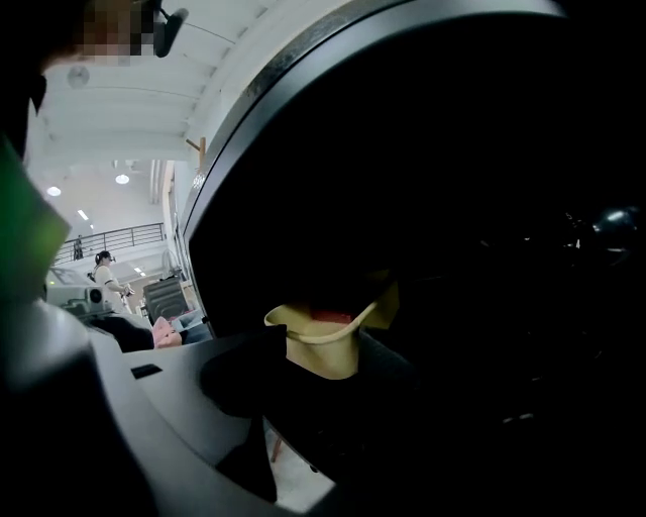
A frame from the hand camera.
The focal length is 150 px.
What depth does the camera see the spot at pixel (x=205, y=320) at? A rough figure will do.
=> 14 cm
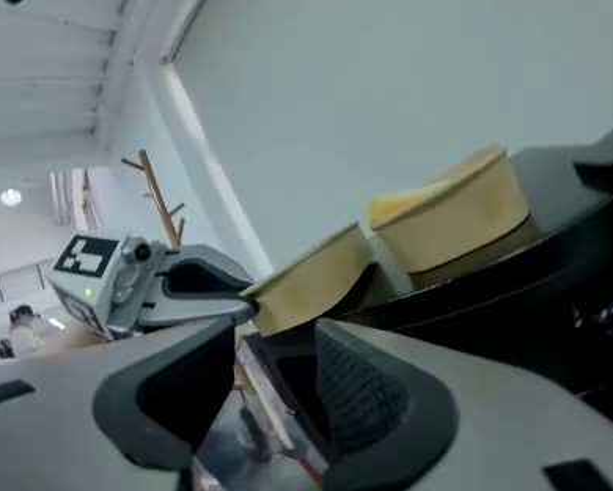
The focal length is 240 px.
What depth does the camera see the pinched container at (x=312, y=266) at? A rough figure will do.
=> 19 cm
